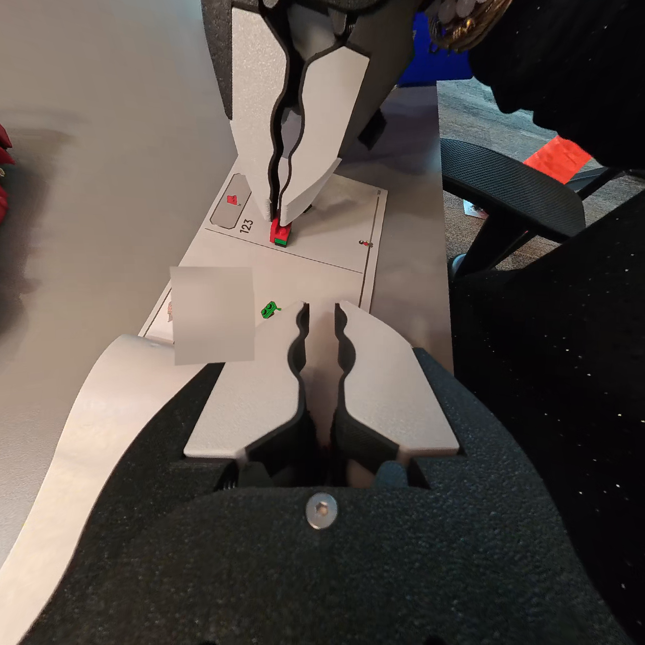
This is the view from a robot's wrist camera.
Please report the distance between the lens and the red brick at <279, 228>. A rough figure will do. Roughly 18cm from the viewpoint.
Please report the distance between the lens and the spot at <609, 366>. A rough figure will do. Roughly 14cm from the viewpoint.
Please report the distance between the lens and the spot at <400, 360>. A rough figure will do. Roughly 9cm from the viewpoint.
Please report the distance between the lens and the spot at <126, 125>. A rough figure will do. Roughly 21cm from the viewpoint.
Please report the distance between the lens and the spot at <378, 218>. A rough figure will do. Roughly 22cm from the viewpoint.
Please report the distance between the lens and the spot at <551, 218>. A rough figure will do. Roughly 32cm from the viewpoint.
